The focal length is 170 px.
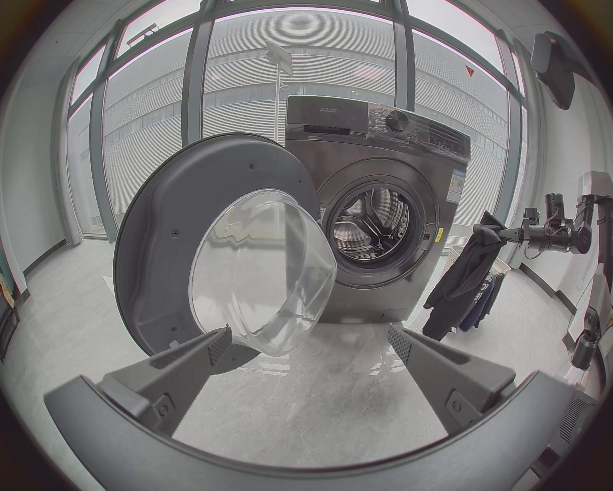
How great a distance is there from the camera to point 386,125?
0.350 meters

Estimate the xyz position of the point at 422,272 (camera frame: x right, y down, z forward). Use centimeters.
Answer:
(45.2, 10.6, 56.3)

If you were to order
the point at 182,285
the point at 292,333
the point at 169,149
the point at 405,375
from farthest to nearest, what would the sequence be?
the point at 169,149 → the point at 405,375 → the point at 292,333 → the point at 182,285

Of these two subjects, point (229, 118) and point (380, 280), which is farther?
point (229, 118)

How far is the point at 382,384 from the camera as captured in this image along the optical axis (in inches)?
18.17

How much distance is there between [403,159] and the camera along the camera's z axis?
39.2 cm

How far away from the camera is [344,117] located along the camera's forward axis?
35.0 cm

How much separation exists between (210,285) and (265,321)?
7.56 inches

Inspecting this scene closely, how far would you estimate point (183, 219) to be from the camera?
14.8cm

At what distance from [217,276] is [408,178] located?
53.2 centimetres

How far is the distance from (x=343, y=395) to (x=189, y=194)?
27.02 inches

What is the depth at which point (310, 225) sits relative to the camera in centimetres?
32.7

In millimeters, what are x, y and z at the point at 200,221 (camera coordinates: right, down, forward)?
(-120, -27, 167)

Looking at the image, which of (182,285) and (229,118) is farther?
(229,118)

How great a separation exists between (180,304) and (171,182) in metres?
0.140

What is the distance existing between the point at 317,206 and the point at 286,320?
0.934ft

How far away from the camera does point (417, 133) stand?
0.349 metres

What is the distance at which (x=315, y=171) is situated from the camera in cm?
42.6

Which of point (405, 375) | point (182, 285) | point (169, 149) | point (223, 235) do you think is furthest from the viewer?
point (169, 149)

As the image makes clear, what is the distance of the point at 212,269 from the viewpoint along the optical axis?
19.5 cm

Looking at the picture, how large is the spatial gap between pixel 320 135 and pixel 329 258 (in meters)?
0.315

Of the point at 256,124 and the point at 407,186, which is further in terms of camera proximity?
the point at 256,124

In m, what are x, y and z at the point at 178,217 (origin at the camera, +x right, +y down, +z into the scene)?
(-0.131, -0.029, 0.144)
